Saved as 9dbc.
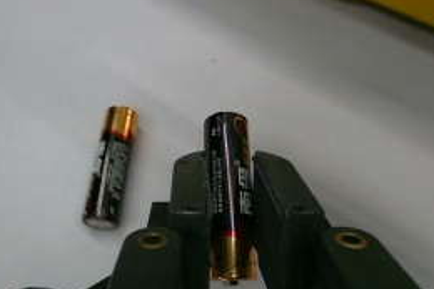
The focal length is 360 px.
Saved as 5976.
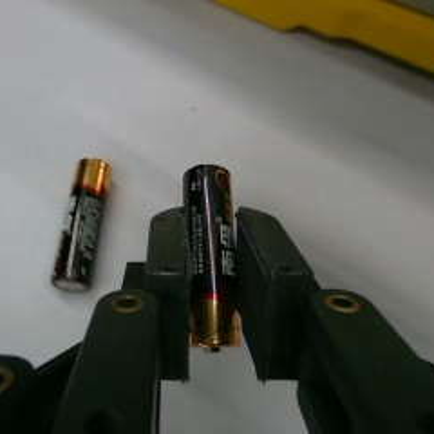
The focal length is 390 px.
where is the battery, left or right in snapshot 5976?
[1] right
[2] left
2
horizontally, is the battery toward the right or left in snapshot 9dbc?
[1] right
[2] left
2
